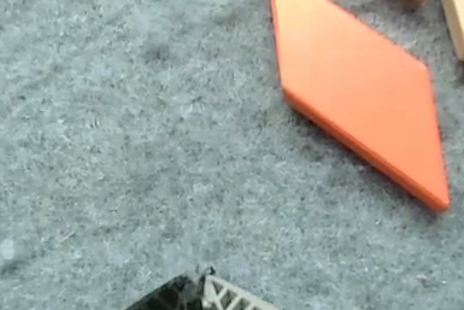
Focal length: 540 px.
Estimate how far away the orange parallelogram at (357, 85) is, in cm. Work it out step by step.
Physical span ≈ 2.6 cm
Endpoints: (325, 130), (390, 41)
Apparent span = √((390 - 325)² + (130 - 41)²) = 110 px
Distance = focal length × physical span / apparent span = 540 × 2.6 / 110 = 12.8 cm
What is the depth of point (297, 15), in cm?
13.5
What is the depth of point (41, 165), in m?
0.152
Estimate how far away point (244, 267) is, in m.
0.140
